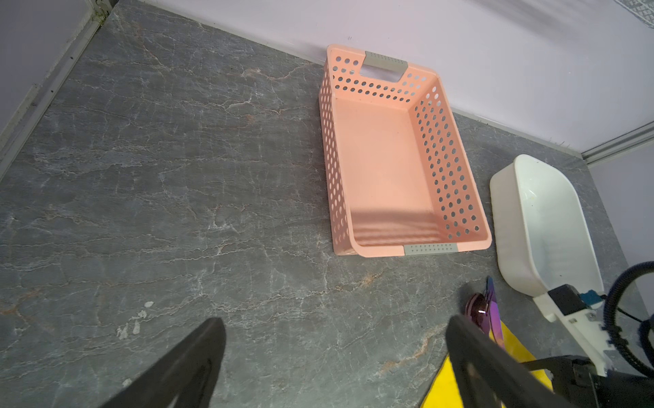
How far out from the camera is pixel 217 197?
29.7cm

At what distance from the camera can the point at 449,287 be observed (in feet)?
1.19

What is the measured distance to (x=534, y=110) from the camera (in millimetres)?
558

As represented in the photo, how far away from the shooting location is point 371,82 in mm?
396

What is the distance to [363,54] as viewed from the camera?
0.35 metres

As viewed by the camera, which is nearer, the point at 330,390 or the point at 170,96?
the point at 330,390

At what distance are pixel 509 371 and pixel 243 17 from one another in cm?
51.5

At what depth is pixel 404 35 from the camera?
0.42m

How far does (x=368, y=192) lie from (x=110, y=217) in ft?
1.07

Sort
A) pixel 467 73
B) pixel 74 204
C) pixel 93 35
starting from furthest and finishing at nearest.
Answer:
pixel 467 73, pixel 93 35, pixel 74 204

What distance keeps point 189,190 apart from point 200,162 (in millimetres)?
40

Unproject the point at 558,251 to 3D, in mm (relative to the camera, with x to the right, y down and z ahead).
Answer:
(444, 92, 447)

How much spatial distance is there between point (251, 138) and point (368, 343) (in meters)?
0.31

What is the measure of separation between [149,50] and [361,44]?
34.5 cm

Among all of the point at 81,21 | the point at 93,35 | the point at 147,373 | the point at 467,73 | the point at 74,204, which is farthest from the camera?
the point at 467,73

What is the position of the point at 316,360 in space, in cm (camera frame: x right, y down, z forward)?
(-1.6, 17.7, 27.0)

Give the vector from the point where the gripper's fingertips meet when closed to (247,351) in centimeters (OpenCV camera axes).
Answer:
(-9.1, 10.5, 15.8)

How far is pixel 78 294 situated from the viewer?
8.86 inches

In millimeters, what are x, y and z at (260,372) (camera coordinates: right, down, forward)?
(-77, 175, 249)

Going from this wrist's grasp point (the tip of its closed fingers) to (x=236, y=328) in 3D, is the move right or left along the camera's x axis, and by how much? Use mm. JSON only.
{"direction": "left", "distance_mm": 105}

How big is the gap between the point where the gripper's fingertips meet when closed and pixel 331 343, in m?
0.22

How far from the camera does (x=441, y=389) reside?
0.30 metres

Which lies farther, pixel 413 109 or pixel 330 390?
pixel 413 109

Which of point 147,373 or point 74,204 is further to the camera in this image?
point 74,204

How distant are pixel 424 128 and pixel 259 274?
1.193 ft

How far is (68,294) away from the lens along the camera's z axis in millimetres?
223

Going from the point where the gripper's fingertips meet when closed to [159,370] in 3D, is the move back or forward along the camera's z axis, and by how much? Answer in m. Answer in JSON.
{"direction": "back", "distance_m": 0.029}
